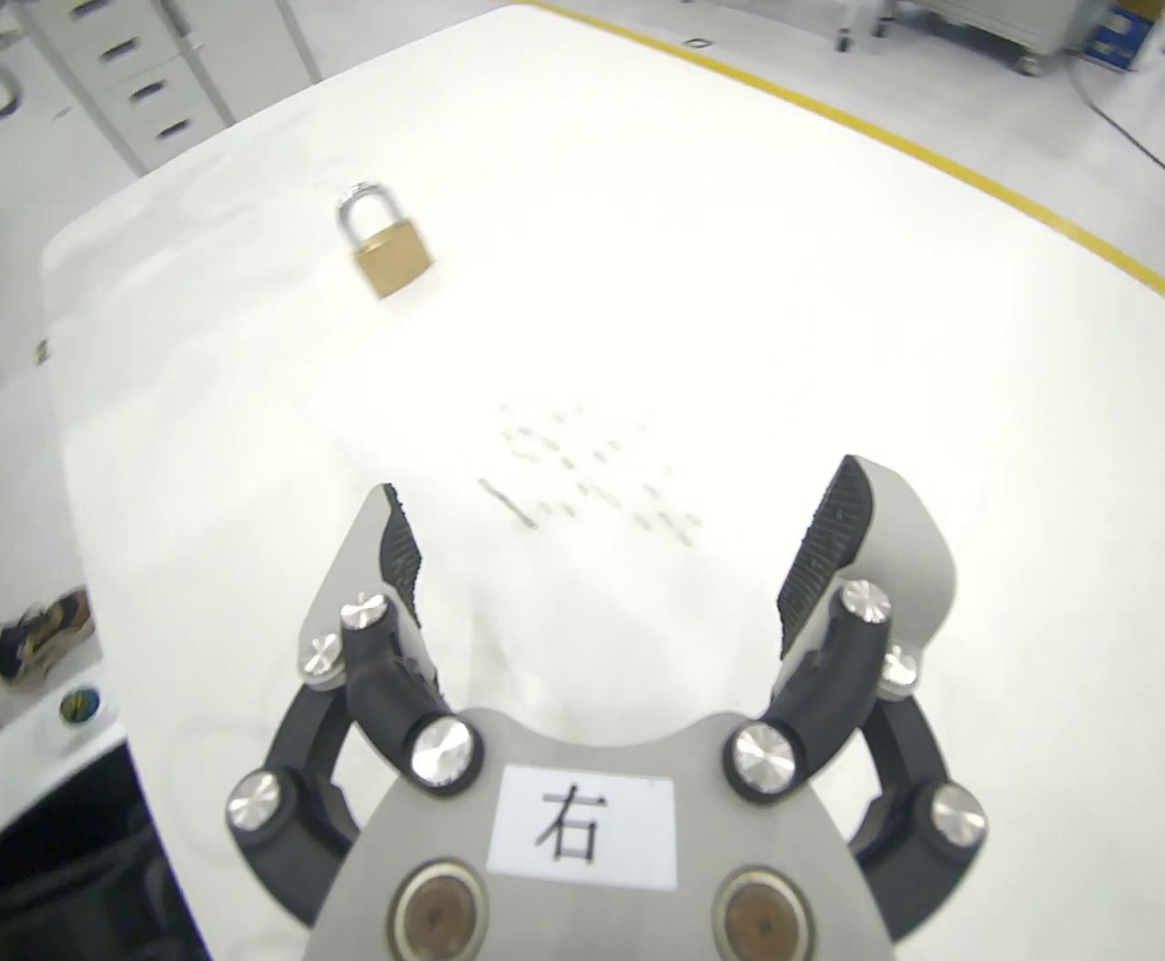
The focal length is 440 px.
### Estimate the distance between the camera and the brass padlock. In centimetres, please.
27.0 centimetres.

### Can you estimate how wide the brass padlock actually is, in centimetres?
3.8 centimetres.

